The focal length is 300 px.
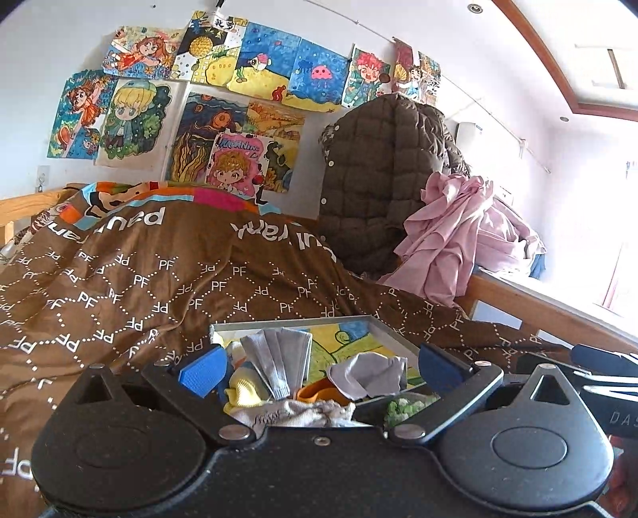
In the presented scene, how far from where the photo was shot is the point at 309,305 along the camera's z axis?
2.235 ft

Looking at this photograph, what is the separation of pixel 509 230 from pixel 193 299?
867 millimetres

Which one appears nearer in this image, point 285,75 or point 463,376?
point 463,376

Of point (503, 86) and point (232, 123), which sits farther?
point (503, 86)

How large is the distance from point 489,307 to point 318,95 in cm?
113.1

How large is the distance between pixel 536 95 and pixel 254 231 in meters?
2.78

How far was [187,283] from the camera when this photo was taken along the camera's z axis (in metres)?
0.59

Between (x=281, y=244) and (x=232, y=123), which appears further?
(x=232, y=123)

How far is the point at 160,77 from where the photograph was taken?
0.87 meters

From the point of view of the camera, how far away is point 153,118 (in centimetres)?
92.2

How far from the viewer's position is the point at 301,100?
3.807 feet

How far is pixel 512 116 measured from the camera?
1867mm

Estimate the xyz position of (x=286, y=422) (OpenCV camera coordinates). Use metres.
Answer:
(-0.034, 0.139, 0.256)

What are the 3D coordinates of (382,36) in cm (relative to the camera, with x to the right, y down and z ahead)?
(32.5, -130.7, 122.1)

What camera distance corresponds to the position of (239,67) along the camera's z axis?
99.9cm

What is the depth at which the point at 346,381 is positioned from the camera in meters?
0.40

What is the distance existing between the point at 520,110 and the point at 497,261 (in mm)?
2257

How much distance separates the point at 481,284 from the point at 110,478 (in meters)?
0.78

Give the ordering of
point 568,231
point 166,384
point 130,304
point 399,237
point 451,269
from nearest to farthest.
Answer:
point 166,384 < point 130,304 < point 451,269 < point 399,237 < point 568,231

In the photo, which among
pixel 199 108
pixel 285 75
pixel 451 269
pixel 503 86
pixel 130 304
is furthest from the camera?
pixel 503 86

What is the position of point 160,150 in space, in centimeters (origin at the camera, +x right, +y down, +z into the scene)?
(-64.4, -49.6, 97.9)

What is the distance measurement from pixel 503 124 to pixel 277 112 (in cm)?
183.4

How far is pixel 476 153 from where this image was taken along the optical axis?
1665mm
